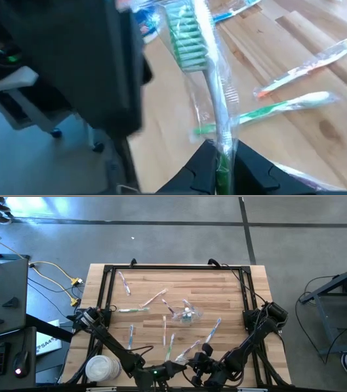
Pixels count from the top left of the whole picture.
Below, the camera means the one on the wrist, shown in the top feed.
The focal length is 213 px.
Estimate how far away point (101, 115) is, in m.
0.07
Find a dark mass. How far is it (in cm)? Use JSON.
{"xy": [69, 58], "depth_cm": 7.0}
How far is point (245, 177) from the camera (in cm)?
7.4
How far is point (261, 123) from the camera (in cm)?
29.0
